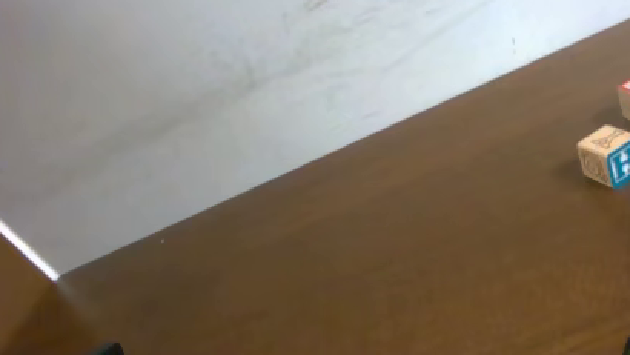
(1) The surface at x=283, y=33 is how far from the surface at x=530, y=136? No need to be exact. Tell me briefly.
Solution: They're about 12 inches apart.
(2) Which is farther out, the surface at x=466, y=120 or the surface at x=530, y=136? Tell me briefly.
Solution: The more distant is the surface at x=466, y=120.
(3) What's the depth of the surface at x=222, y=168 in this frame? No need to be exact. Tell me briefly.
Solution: Close to 26 inches.
